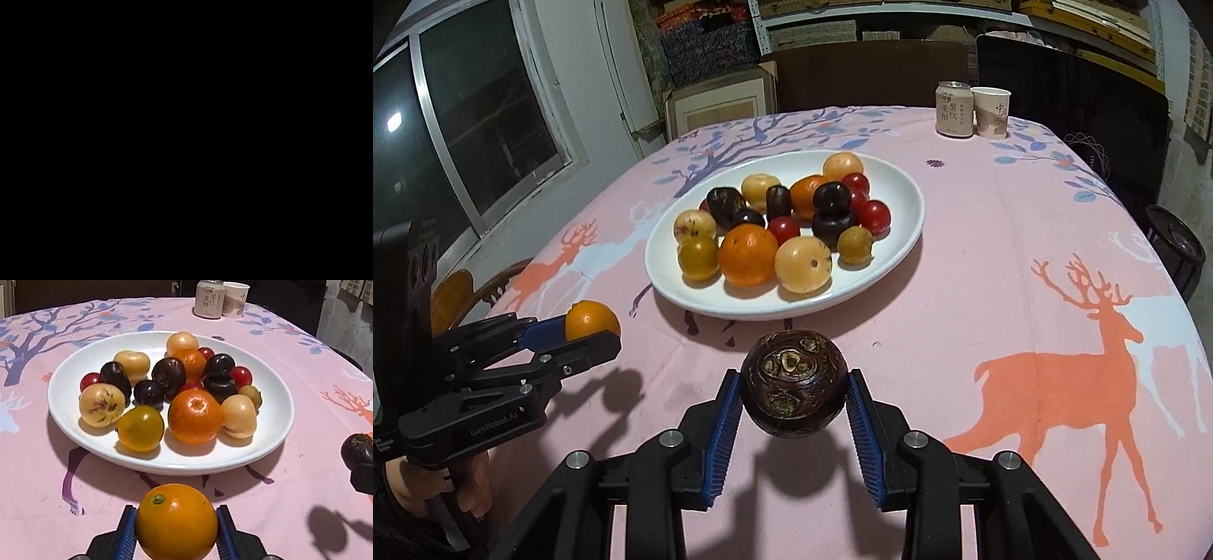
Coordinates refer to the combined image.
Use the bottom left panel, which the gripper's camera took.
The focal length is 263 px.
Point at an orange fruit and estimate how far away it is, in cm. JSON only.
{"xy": [177, 524], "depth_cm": 10.1}
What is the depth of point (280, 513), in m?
0.20
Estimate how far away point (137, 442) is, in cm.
20.4
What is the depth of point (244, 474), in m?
0.23
